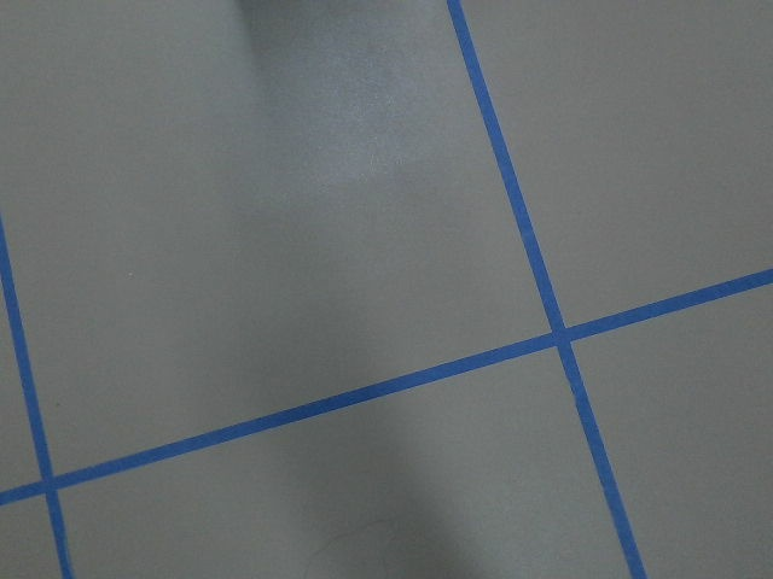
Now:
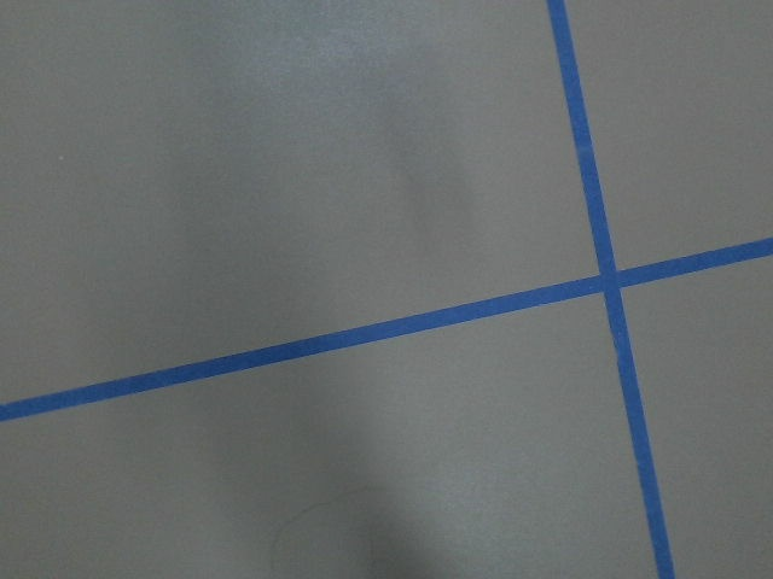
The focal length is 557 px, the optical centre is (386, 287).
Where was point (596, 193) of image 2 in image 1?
[541, 267]
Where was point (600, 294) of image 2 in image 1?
[554, 348]
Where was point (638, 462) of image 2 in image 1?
[604, 488]
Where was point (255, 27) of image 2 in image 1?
[267, 168]
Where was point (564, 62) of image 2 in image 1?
[504, 169]
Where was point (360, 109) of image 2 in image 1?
[350, 220]
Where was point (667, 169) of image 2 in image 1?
[597, 243]
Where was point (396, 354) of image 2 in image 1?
[393, 409]
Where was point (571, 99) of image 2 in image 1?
[513, 196]
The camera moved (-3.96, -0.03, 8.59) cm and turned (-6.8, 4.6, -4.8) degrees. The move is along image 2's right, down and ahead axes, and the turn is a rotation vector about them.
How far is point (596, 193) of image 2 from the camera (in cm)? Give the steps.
In image 1: (541, 267)
Lens distortion: small
Corrected for the turn = (541, 267) rotated by (6.8, -4.6, 4.8) degrees = (499, 212)
Disparity in x = 499 − 596 = -97 px
Pixels from centre = 499 − 386 = 113 px
Depth = (focal length × move right − pixels from centre × move ahead) ÷ disparity = (557 × (-3.96) − 113 × 8.59) ÷ (-97) = (-2205.72 − 970.67) ÷ (-97) = -3176.39 ÷ (-97) = 32.7 cm
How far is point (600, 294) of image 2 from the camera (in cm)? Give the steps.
In image 1: (554, 348)
Lens distortion: small
Corrected for the turn = (554, 348) rotated by (6.8, -4.6, 4.8) degrees = (502, 293)
Disparity in x = 502 − 600 = -98 px
Pixels from centre = 502 − 386 = 116 px
Depth = (focal length × move right − pixels from centre × move ahead) ÷ disparity = (557 × (-3.96) − 116 × 8.59) ÷ (-98) = (-2205.72 − 996.44) ÷ (-98) = -3202.16 ÷ (-98) = 32.7 cm
